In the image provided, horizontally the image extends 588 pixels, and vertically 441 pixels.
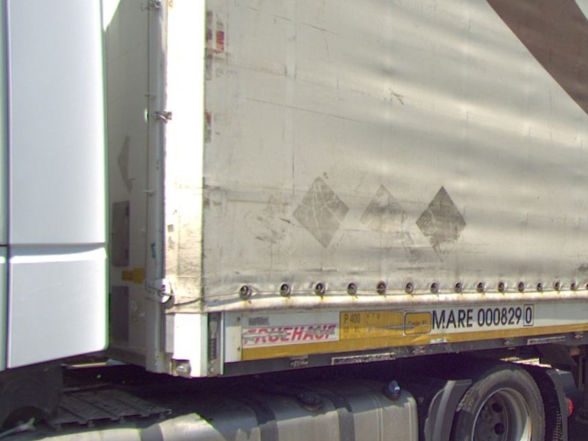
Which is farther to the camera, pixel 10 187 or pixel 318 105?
pixel 318 105

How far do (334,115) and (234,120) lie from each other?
1.84 ft

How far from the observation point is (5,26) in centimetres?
283

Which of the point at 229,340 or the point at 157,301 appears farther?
the point at 157,301

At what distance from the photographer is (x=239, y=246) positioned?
10.4 ft

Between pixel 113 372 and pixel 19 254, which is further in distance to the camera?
pixel 113 372

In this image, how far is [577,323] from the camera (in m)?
4.63

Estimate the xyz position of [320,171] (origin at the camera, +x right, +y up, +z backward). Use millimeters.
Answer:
(138, 232, -3471)

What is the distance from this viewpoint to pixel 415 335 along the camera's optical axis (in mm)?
3733

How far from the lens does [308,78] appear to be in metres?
3.44

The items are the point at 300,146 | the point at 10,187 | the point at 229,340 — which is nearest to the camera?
the point at 10,187

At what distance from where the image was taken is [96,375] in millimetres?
4788

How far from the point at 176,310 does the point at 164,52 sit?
1.17 meters

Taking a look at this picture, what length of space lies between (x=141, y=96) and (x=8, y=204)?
2.57ft

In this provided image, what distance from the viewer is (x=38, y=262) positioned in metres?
2.82

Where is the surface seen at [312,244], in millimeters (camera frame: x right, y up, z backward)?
(99, -116, -3424)

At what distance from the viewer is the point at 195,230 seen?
3.27 m

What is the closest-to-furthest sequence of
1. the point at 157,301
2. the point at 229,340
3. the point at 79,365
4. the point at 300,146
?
the point at 229,340, the point at 300,146, the point at 157,301, the point at 79,365

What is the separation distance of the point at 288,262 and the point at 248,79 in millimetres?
826

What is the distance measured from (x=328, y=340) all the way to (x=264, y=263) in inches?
18.7

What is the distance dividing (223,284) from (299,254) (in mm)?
405

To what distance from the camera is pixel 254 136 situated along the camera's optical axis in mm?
3267

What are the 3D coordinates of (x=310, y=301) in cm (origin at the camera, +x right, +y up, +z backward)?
(8, -38, -337)
